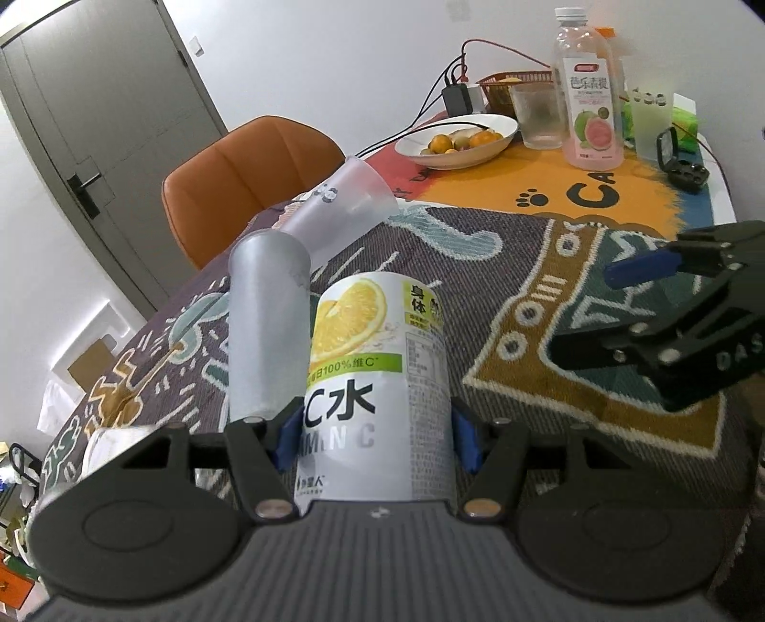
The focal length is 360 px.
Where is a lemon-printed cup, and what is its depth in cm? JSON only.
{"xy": [378, 383], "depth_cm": 11.9}
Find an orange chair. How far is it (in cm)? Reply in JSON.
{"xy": [239, 177], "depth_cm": 74.8}
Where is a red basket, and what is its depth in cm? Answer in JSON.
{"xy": [499, 94], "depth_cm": 56.8}
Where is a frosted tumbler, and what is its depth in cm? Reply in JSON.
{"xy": [266, 330], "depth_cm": 24.6}
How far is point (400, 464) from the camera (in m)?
0.104
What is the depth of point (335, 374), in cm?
12.5
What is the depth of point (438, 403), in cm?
12.4
